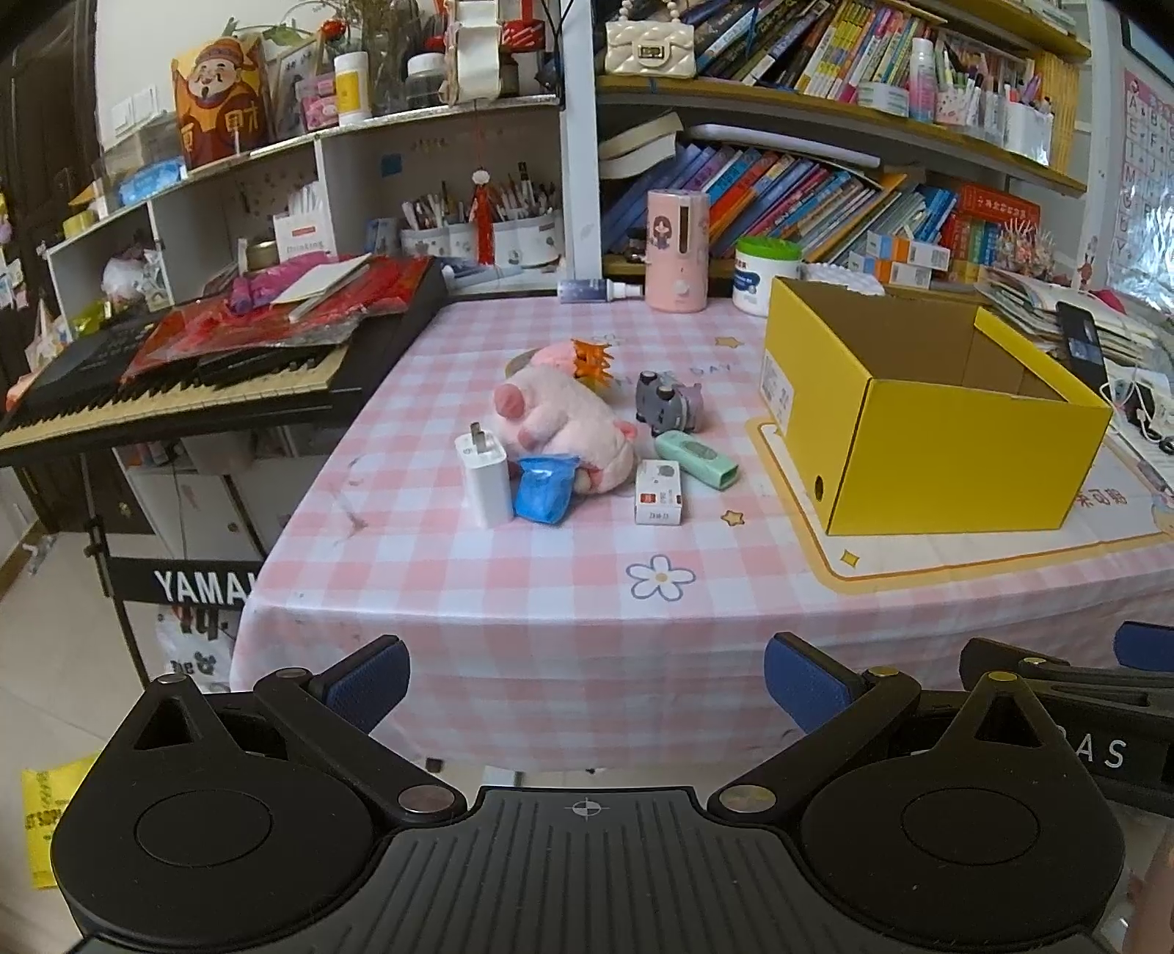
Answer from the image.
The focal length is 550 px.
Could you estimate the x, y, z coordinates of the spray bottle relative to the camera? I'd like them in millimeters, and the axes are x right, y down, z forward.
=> (13, -306, 737)
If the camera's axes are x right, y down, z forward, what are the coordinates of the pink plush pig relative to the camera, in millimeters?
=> (-16, -59, 369)
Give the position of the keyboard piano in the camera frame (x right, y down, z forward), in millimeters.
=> (-570, -195, 600)
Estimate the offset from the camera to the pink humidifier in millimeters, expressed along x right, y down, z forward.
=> (115, -335, 658)
